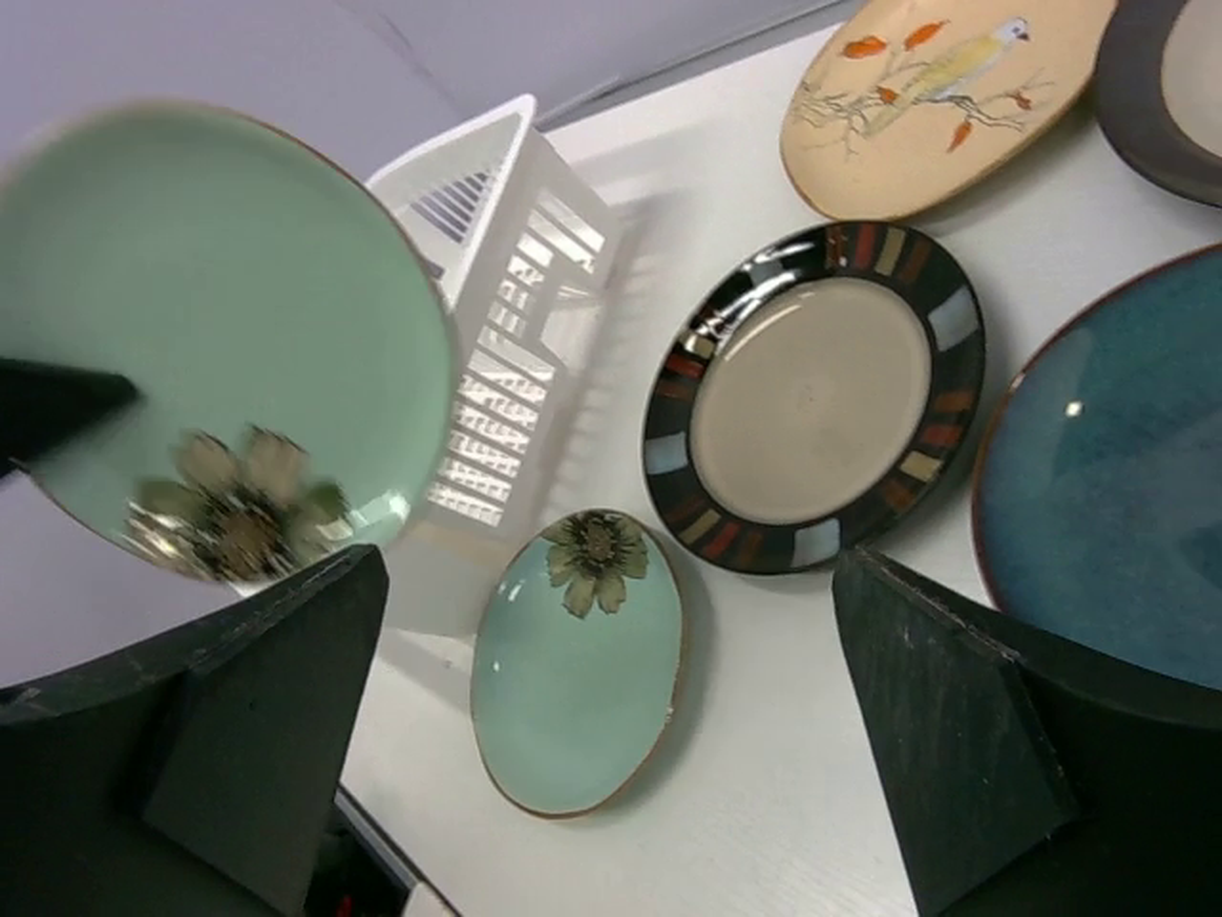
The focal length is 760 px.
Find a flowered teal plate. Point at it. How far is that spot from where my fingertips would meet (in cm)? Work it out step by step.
Where the fingertips would meet: pixel (604, 561), depth ≈ 14.9 cm
Flowered teal plate: pixel (579, 648), depth ≈ 50.9 cm
Forward = object depth − fingertip depth = 50.9 − 14.9 = 36.0 cm
Right of the fingertips ≈ -1.7 cm
Down from the fingertips ≈ 11.0 cm
Total distance = √(forward² + right² + down²) = √(36.0² + (-1.7)² + 11.0²) = 37.7 cm
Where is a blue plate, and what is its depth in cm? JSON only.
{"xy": [1096, 501], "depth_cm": 31.7}
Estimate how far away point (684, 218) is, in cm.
61.1
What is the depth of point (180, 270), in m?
0.298
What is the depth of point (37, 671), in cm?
69.7
